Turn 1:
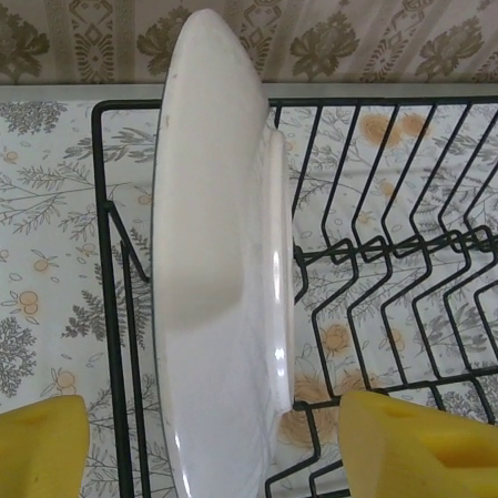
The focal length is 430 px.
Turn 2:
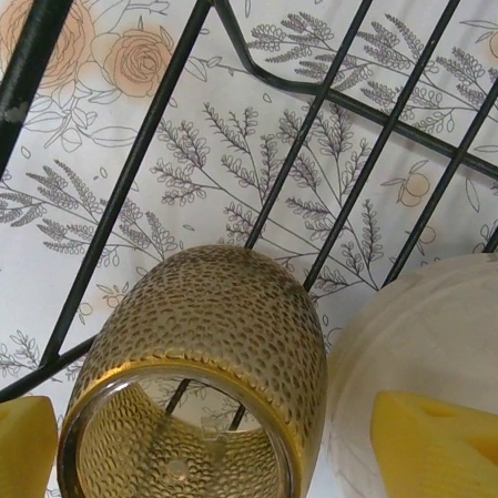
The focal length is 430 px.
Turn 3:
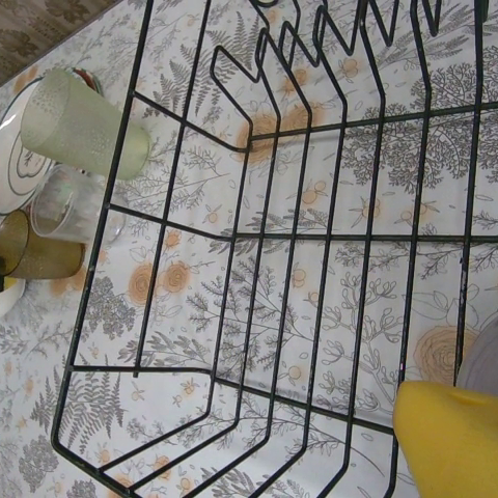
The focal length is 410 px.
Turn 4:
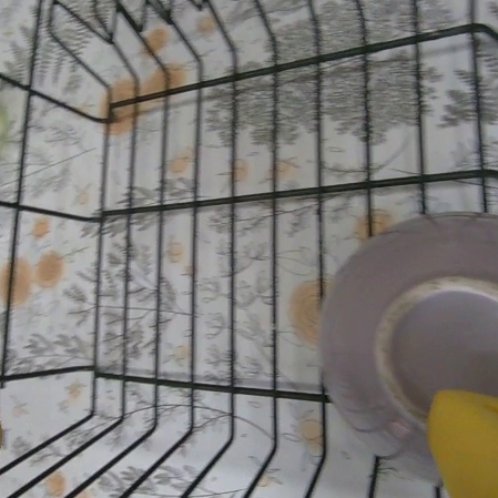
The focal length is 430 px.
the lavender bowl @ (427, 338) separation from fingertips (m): 0.087
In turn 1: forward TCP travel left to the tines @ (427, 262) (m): 0.224
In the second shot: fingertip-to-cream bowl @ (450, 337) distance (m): 0.070
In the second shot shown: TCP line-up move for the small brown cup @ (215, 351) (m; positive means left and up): [+0.000, +0.015]
